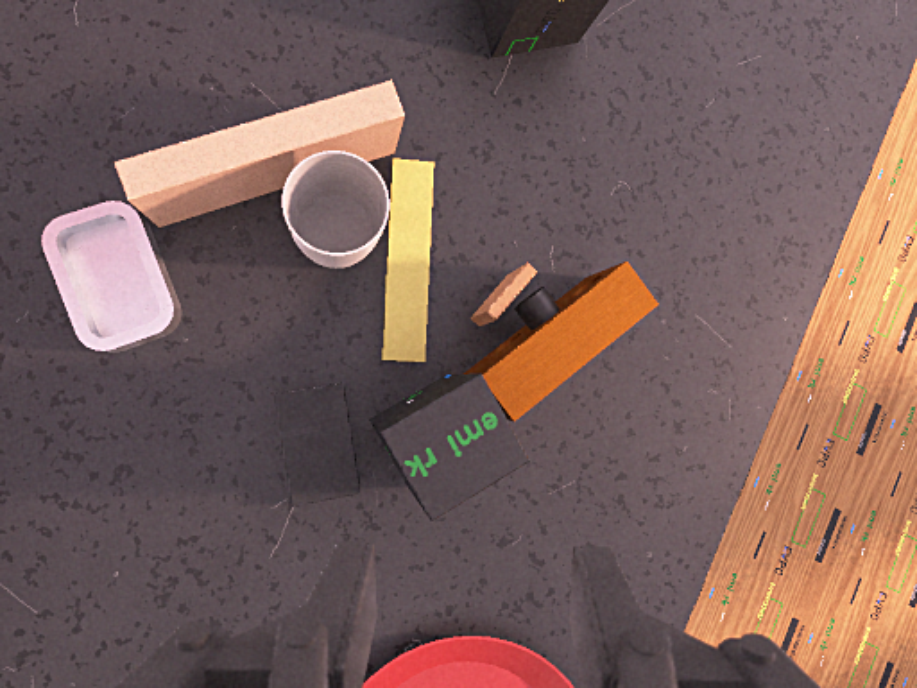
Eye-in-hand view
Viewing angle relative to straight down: 10 degrees
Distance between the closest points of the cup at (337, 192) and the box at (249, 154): 0.3 in
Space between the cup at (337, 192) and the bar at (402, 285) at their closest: 0.3 in
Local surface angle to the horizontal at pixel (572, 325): 0 degrees
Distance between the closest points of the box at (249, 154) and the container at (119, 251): 0.2 in
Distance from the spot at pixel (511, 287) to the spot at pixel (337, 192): 4.9 in
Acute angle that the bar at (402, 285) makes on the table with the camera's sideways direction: 87 degrees
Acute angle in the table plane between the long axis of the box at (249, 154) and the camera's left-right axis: 21 degrees
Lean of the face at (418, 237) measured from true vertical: 90 degrees
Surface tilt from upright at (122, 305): 90 degrees
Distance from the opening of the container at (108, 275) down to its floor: 0.6 in
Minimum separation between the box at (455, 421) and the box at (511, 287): 1.5 in
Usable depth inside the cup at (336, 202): 2.8 in
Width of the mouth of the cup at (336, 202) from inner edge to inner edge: 2.1 in
